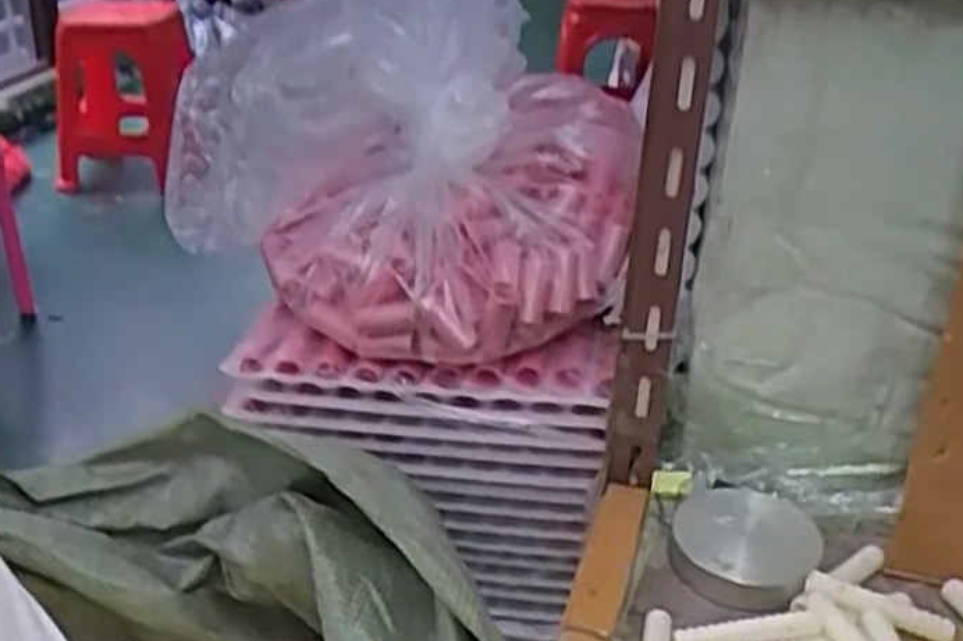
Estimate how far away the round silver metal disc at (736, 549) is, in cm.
66.3
